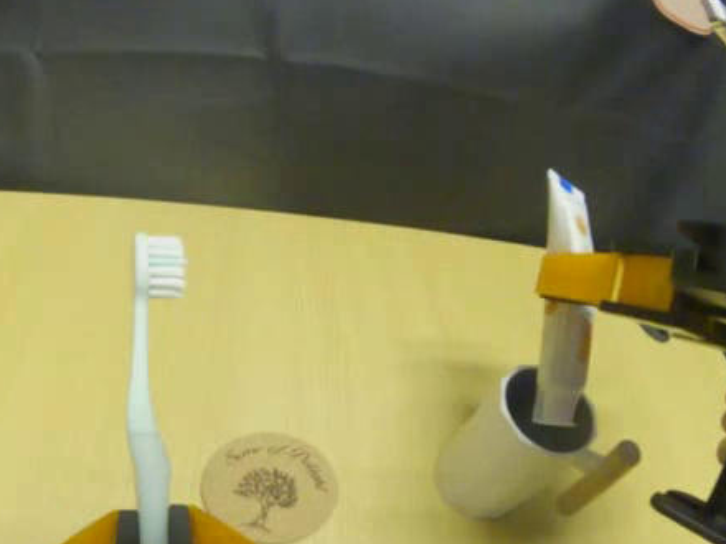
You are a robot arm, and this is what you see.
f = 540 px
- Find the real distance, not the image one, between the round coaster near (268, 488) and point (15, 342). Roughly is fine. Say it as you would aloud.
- Twelve inches.
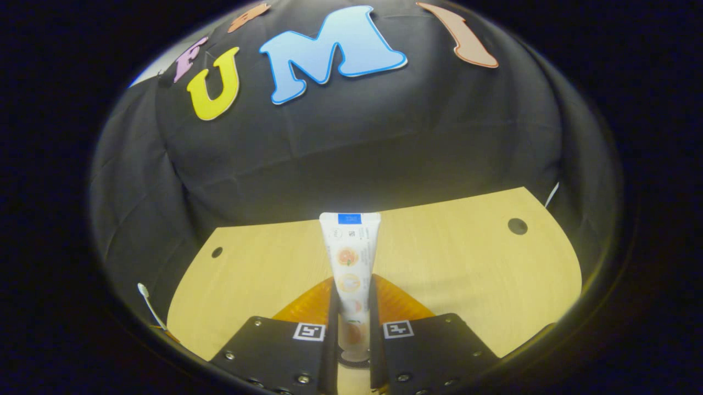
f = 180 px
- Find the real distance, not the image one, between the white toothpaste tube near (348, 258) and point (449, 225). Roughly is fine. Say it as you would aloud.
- Twelve inches.
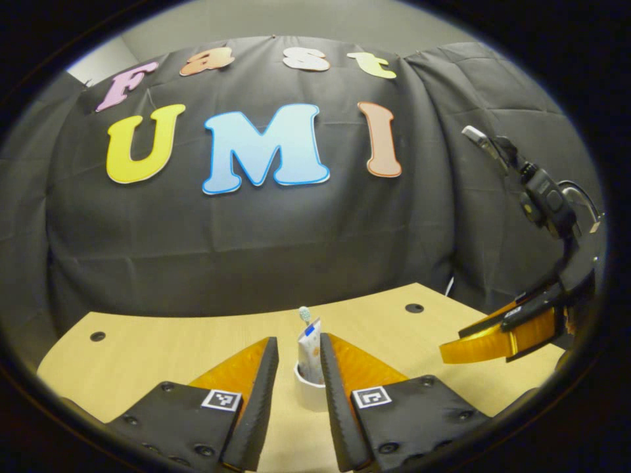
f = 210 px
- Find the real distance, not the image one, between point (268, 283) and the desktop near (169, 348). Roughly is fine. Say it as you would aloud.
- Sixteen inches.
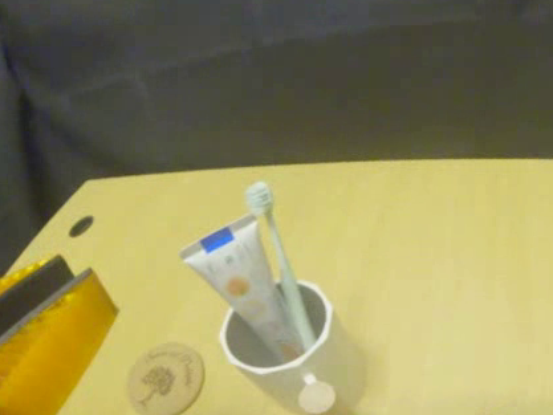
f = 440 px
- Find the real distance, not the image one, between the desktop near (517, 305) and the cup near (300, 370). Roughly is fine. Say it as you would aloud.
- Eight inches.
